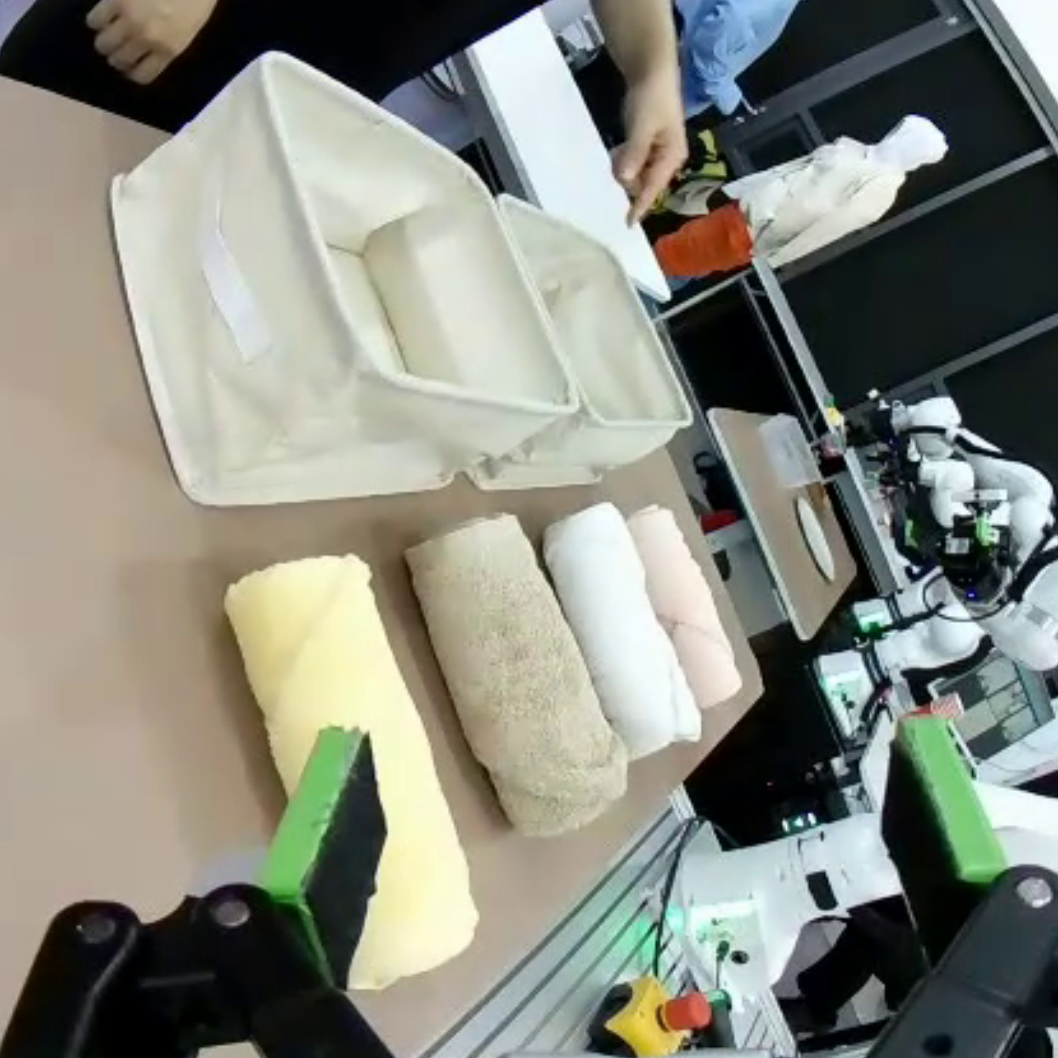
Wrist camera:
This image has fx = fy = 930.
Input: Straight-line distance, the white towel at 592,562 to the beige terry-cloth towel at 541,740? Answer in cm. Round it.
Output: About 24 cm apart.
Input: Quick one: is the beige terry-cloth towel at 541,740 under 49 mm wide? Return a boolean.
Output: false
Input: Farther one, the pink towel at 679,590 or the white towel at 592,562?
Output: the pink towel
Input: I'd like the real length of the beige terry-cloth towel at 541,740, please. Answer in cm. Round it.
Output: Roughly 20 cm.
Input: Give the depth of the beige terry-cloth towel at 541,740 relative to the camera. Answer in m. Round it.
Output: Its depth is about 0.56 m.
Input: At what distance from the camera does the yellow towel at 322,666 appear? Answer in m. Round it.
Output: It's 0.42 m away.
